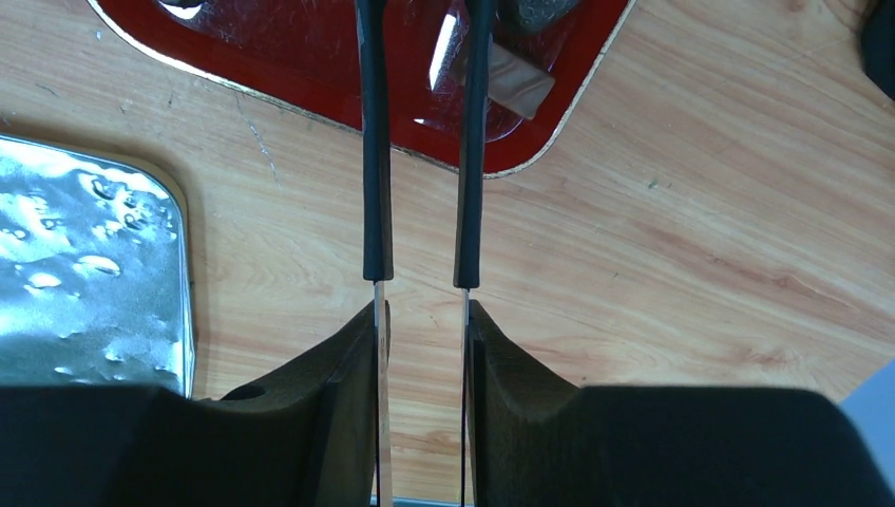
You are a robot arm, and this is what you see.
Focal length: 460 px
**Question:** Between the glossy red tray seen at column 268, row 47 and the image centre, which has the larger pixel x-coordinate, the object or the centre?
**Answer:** the centre

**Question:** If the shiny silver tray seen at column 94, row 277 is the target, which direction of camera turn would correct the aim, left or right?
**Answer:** left

